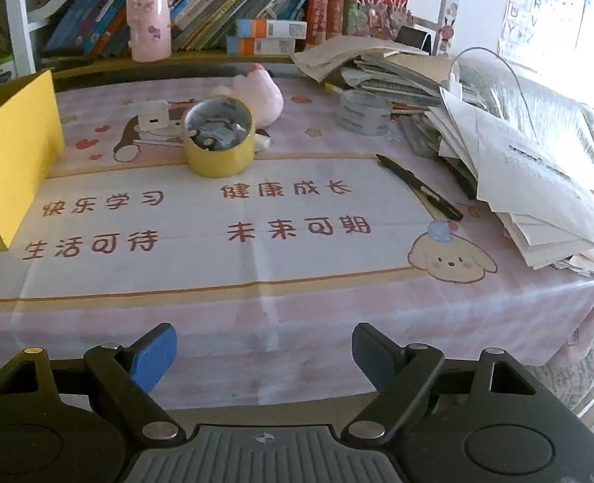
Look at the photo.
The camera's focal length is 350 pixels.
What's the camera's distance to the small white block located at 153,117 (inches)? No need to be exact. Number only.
17

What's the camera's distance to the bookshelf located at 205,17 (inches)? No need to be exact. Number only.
25

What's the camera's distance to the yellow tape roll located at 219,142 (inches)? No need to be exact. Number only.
14

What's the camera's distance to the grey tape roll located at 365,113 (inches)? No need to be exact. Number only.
19

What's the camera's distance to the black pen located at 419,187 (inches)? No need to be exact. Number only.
16

